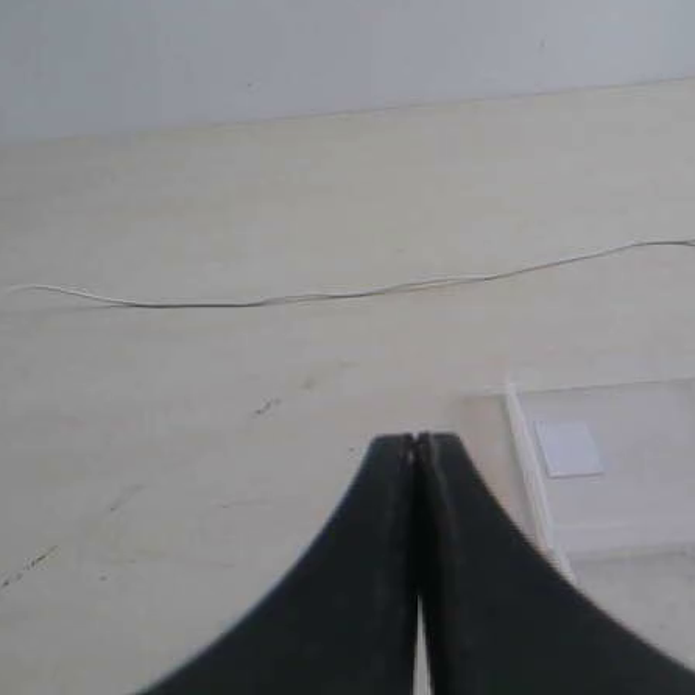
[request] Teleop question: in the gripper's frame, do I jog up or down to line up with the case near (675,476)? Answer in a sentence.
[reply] You'd move down.
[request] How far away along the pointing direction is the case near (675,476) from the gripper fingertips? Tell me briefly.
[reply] About 7.2 inches.
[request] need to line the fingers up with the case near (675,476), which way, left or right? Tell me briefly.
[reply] Easy: right.
